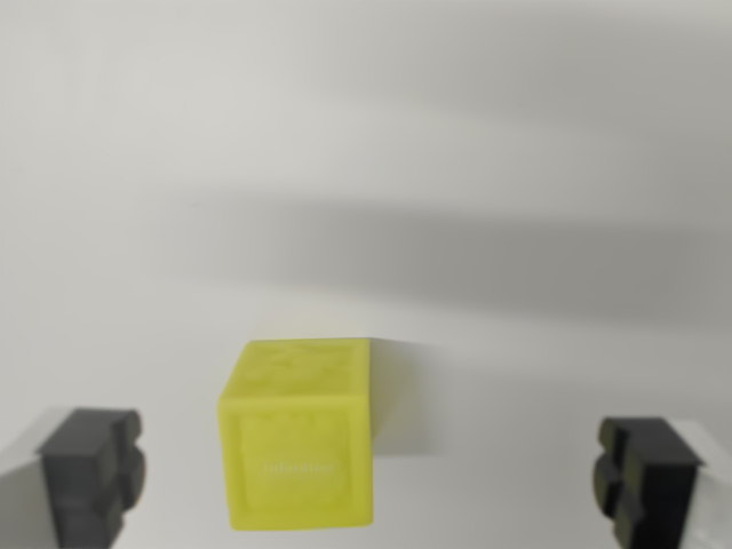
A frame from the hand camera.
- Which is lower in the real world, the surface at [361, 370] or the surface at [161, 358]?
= surface at [161, 358]
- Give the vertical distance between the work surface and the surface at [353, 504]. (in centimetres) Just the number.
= 5.1
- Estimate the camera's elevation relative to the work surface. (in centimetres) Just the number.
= 23.9
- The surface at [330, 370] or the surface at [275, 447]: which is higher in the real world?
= surface at [275, 447]
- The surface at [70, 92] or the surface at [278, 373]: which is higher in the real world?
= surface at [278, 373]
